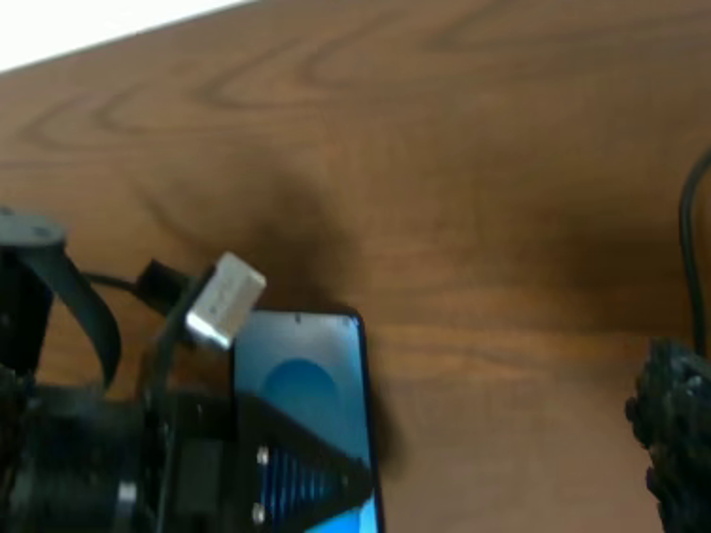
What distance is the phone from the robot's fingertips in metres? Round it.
Estimated at 0.25 m.
